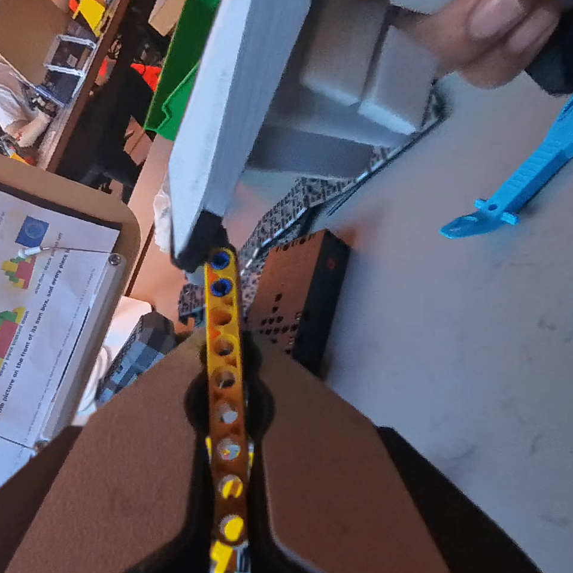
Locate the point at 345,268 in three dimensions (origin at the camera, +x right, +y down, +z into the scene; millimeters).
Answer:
(35, -6, 327)

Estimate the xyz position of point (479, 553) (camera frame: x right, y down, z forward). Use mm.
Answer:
(28, 40, 68)

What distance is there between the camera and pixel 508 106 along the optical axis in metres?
0.298

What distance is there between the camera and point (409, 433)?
0.756 feet

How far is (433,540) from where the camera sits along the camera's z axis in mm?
69

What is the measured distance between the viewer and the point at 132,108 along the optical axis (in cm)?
234.5

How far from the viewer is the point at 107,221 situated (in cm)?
49.8

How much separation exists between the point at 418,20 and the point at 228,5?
77 mm

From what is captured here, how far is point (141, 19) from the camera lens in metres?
2.146

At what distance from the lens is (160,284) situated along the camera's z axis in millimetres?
554

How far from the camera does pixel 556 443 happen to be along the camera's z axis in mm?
186

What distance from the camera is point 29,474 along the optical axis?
0.074m

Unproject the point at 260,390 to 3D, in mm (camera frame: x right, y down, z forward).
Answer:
(-6, 24, 106)
